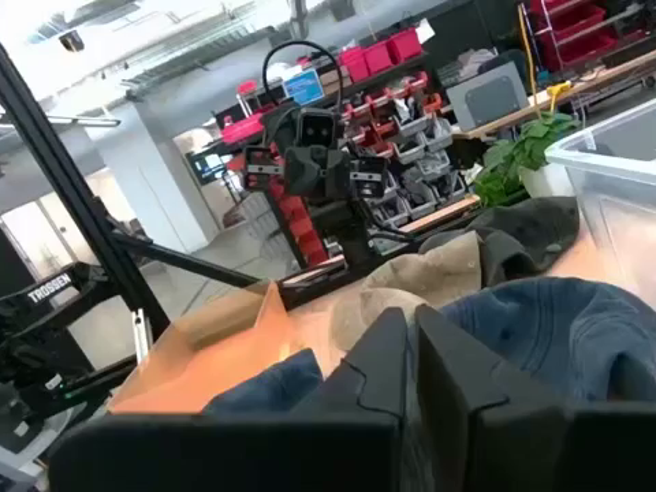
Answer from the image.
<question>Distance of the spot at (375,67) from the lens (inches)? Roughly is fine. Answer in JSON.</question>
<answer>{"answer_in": 86}</answer>
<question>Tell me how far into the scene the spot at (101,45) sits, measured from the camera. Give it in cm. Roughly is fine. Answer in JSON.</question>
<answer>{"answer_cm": 375}</answer>
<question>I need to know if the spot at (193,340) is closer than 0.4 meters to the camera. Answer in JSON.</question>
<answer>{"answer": false}</answer>
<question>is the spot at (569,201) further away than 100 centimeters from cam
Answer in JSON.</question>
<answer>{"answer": false}</answer>
